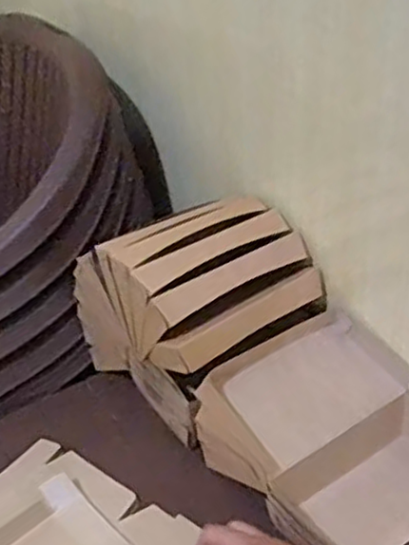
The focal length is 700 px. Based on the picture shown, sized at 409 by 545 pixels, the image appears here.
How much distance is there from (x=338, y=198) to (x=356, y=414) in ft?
0.68

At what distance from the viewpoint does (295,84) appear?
674 mm

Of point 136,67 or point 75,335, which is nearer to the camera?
point 75,335

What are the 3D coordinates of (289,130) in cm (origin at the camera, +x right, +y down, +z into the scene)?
(8.5, -13.9, 70.0)

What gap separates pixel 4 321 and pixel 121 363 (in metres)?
0.14

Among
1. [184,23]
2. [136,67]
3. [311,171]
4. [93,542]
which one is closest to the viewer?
[93,542]

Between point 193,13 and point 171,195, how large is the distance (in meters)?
0.25

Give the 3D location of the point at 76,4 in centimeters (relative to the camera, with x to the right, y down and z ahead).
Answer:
(-16.7, -35.7, 100.5)

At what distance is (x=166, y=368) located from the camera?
0.68 meters

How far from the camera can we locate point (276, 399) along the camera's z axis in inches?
26.07

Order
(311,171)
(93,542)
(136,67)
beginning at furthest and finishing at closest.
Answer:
1. (136,67)
2. (311,171)
3. (93,542)

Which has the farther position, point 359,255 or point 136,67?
point 136,67

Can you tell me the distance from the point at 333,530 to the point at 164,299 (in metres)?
0.26

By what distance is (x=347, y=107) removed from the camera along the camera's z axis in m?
0.62

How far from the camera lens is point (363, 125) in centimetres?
60.7

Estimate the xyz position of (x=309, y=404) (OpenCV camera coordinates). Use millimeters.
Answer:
(101, 128, 661)

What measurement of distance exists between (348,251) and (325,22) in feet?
0.68

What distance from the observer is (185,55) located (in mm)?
825

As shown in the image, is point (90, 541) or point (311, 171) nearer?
point (90, 541)

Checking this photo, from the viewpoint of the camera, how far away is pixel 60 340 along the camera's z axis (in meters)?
0.84

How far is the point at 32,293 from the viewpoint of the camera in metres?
0.82

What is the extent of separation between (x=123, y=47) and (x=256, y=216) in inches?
13.05

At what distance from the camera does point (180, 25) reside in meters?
0.82
